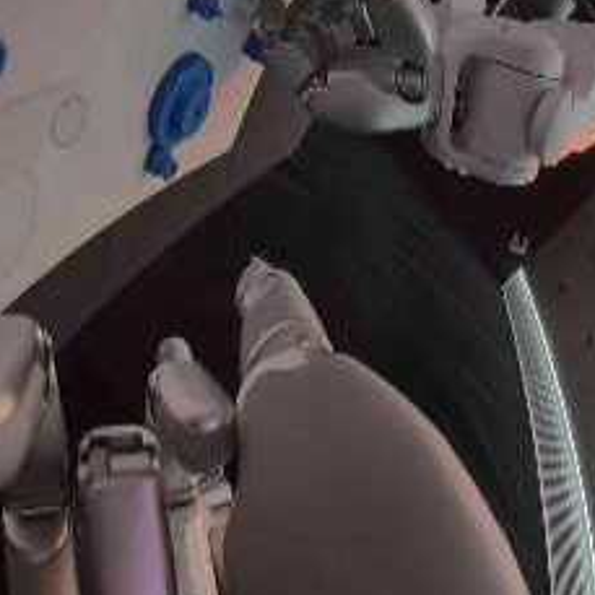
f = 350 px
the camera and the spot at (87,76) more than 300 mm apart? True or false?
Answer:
false
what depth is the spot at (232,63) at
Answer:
298 mm
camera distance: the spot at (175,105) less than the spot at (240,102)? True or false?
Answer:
true
